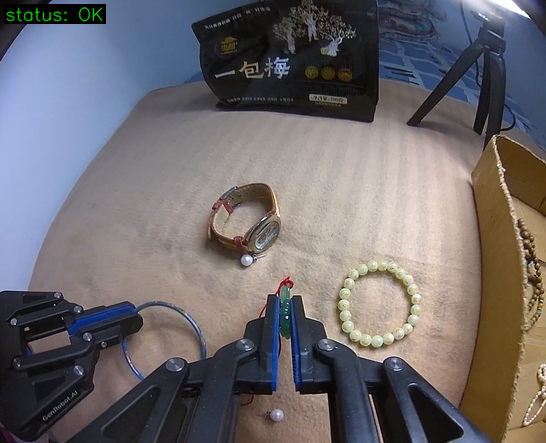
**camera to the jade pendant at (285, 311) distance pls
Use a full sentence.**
The z-distance from the camera to the jade pendant at (285, 311) is 11.1 cm.

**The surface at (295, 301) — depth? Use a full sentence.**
The surface at (295, 301) lies at roughly 11.1 cm from the camera.

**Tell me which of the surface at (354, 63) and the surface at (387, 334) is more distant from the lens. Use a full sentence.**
For the surface at (354, 63) versus the surface at (387, 334), the deeper object is the surface at (354, 63).

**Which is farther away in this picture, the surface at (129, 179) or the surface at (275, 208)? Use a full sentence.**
Comparing how far the surface at (129, 179) and the surface at (275, 208) are from the camera, the farther is the surface at (129, 179).

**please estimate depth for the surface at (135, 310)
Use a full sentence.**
From the lens, the surface at (135, 310) is about 13.6 cm away.

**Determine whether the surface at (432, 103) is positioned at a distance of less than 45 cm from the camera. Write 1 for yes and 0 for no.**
1

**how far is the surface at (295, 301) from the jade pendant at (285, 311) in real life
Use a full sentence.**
The jade pendant at (285, 311) and the surface at (295, 301) sit about 0.8 cm from each other.

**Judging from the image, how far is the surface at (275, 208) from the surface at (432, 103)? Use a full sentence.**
Between the surface at (275, 208) and the surface at (432, 103), the distance is 23.4 cm.

